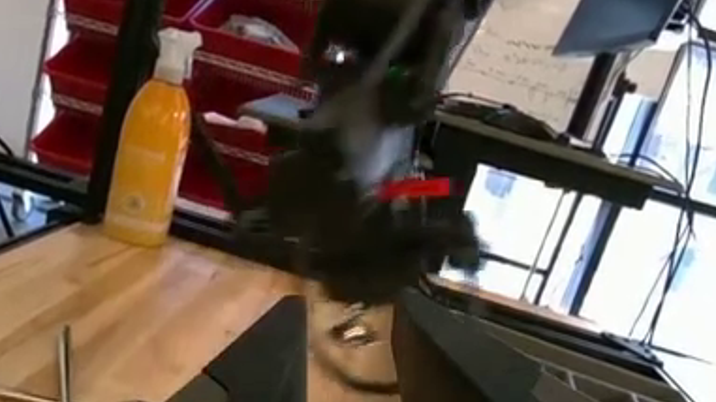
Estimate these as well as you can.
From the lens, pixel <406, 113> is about 34.7 cm away.
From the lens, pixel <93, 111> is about 229.5 cm away.
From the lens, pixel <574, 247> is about 354.9 cm away.
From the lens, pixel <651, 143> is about 362.6 cm away.
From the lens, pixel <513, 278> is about 361.7 cm away.
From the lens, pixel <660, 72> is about 355.5 cm away.
